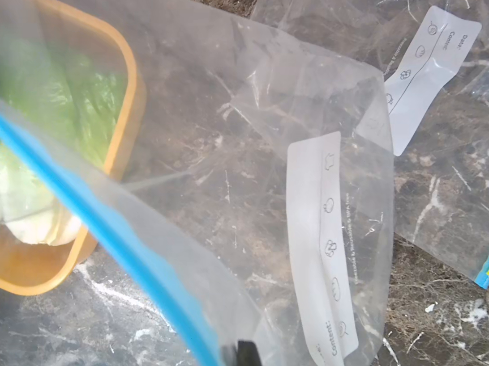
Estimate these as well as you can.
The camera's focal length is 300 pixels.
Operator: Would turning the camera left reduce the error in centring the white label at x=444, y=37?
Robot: no
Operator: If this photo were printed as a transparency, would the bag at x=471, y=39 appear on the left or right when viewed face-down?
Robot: left
